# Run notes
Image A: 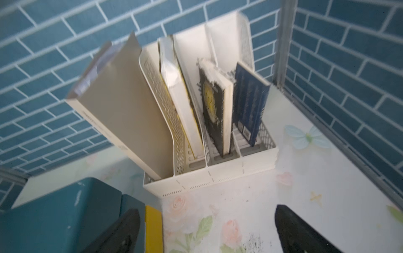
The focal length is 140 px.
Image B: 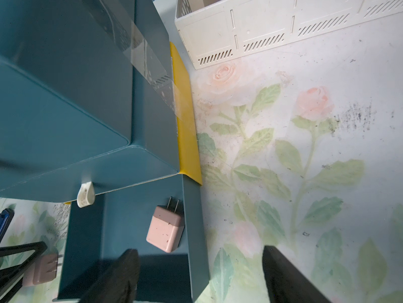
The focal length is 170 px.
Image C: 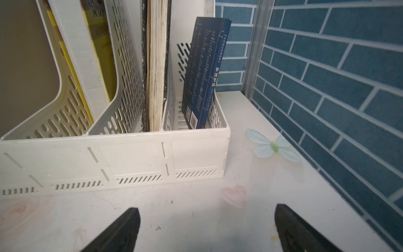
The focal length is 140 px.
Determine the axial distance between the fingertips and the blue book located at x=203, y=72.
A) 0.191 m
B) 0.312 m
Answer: A
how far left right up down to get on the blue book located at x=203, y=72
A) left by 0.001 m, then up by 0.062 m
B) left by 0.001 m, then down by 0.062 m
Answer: A
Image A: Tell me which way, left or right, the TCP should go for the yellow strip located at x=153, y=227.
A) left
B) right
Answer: A
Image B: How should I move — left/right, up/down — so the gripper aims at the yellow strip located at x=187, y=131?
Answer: Left by 0.011 m, then up by 0.012 m
